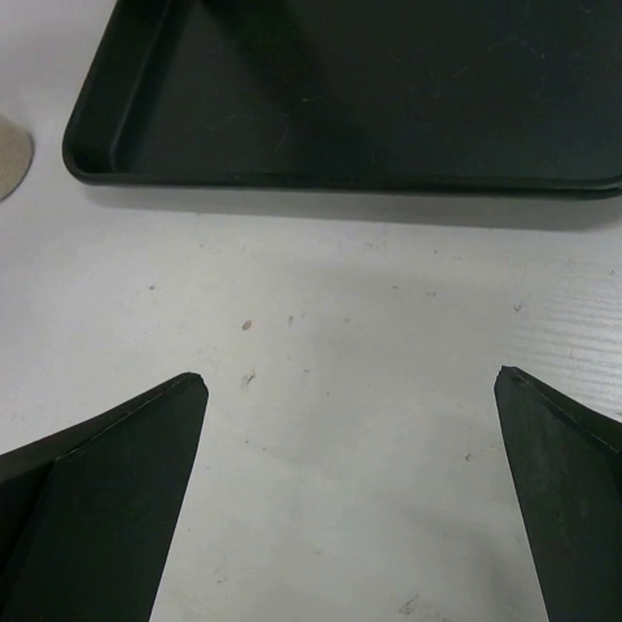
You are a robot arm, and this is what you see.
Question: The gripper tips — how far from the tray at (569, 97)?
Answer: Around 16.9 cm to the tray at (569, 97).

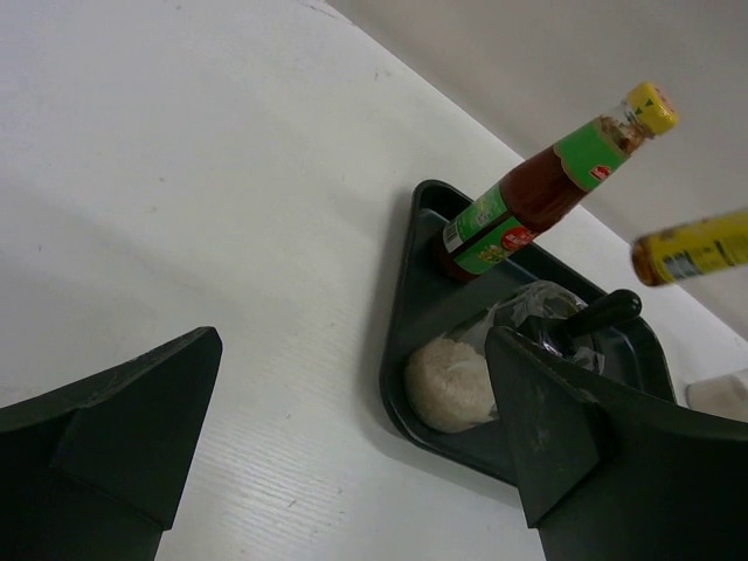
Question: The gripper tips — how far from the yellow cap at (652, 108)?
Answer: Around 24.0 cm to the yellow cap at (652, 108).

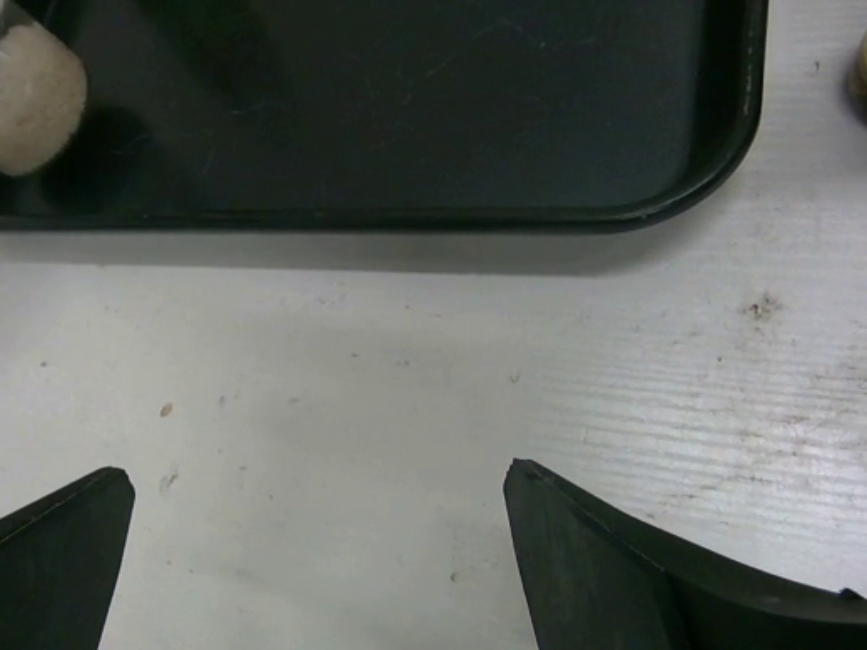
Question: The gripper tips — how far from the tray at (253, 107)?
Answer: Around 19.1 cm to the tray at (253, 107).

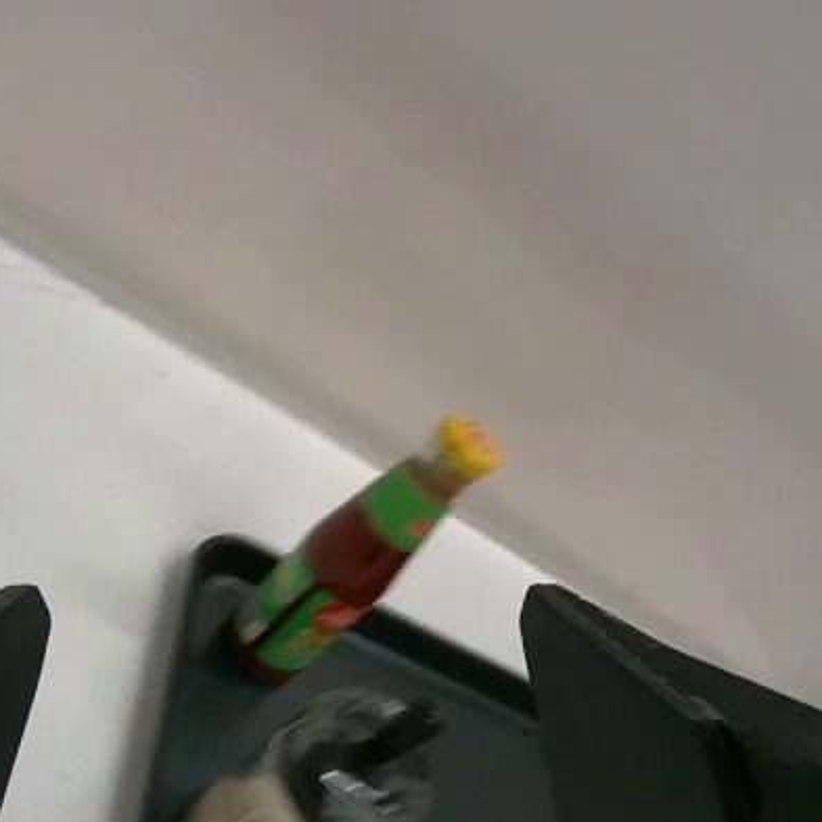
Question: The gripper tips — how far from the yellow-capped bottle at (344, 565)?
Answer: Around 26.6 cm to the yellow-capped bottle at (344, 565).

